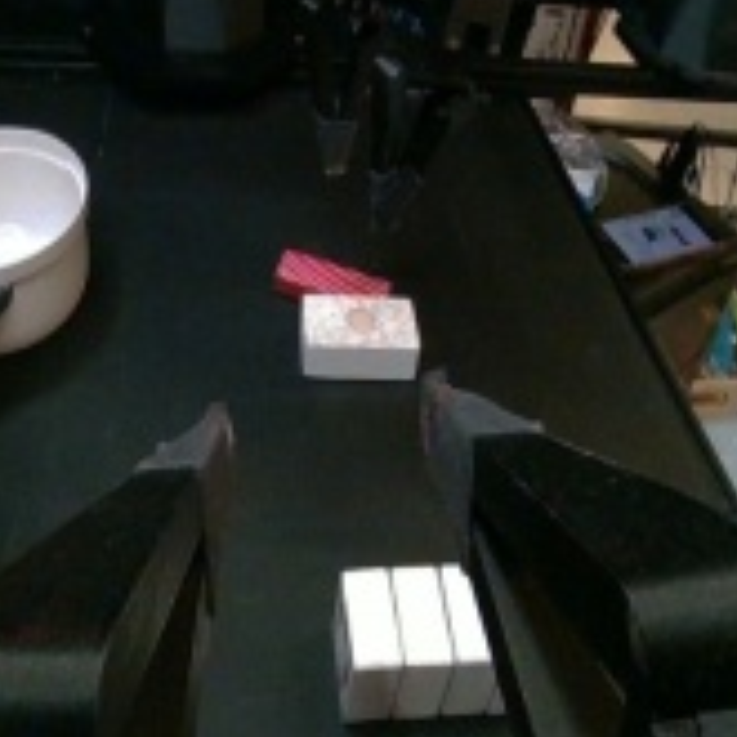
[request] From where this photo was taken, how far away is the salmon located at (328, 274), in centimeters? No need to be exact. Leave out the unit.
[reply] 48
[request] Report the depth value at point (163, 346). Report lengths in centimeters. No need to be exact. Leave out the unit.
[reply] 44
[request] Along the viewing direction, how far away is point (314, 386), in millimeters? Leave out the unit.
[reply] 438
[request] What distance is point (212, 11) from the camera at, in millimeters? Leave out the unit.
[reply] 590
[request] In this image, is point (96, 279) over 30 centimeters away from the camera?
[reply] Yes.
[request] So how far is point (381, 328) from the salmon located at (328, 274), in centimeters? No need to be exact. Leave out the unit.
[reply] 6
